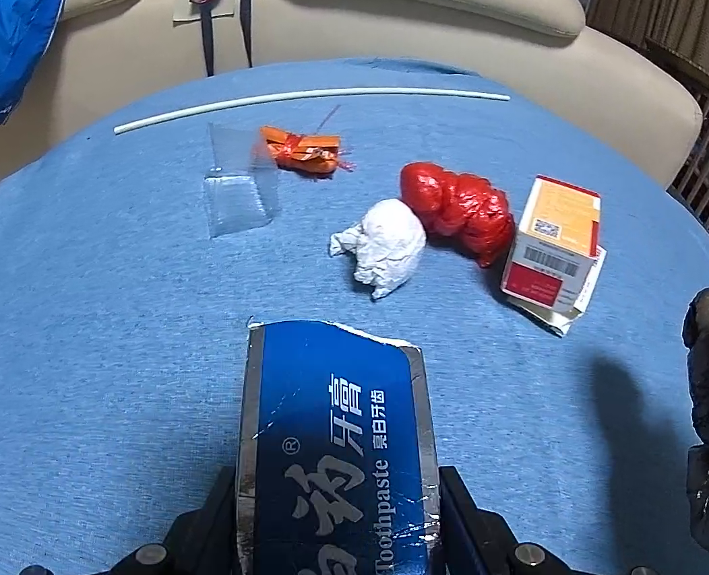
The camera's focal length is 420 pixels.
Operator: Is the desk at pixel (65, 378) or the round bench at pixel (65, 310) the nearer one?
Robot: The desk is closer.
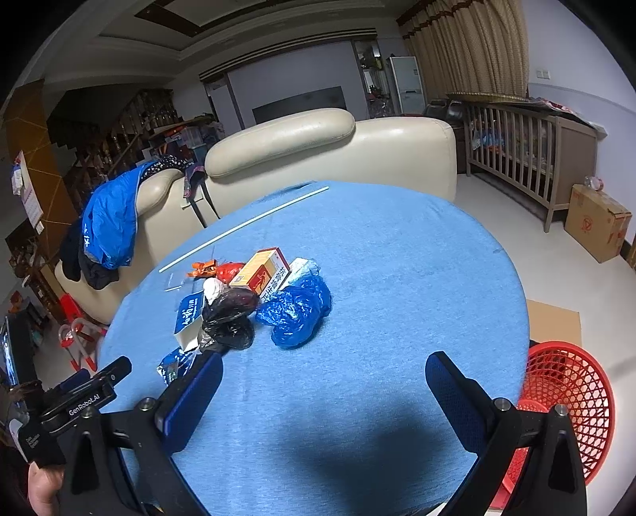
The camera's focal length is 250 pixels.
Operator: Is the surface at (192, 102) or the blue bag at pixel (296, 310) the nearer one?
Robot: The blue bag at pixel (296, 310) is closer.
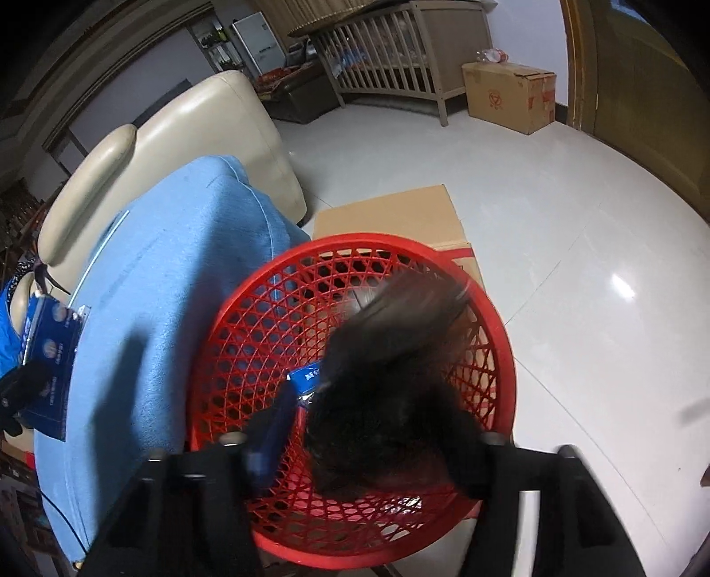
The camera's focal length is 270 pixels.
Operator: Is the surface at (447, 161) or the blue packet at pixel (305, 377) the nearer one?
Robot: The blue packet at pixel (305, 377) is closer.
